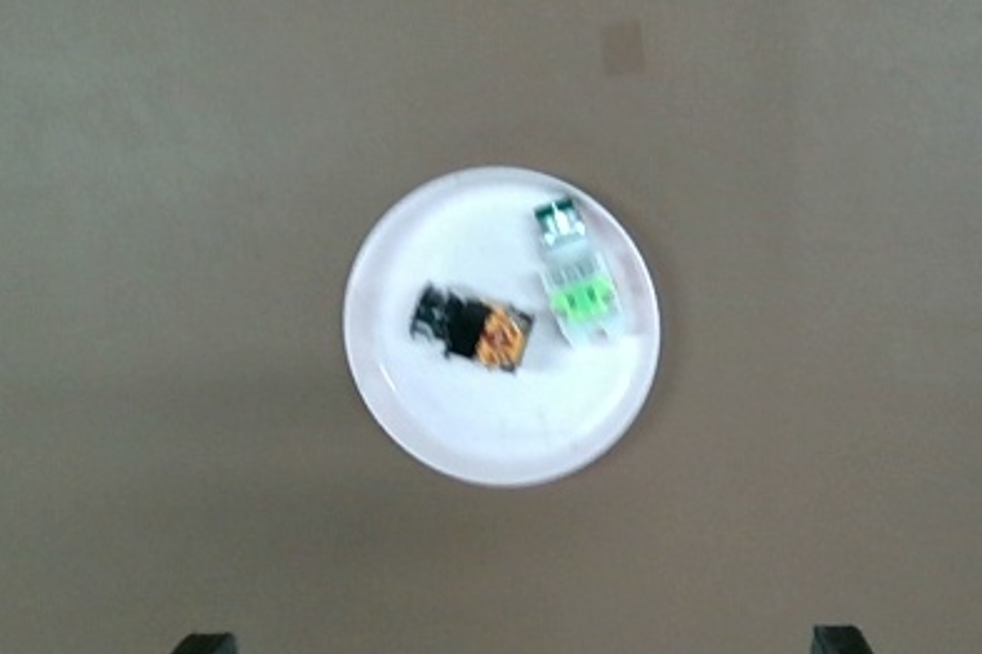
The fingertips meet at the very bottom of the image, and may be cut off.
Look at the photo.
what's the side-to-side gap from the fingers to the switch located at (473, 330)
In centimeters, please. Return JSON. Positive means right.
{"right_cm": -6.1}
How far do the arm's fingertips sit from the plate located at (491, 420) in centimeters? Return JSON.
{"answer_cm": 42.3}
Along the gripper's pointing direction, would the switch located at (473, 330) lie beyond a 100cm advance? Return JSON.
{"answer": false}
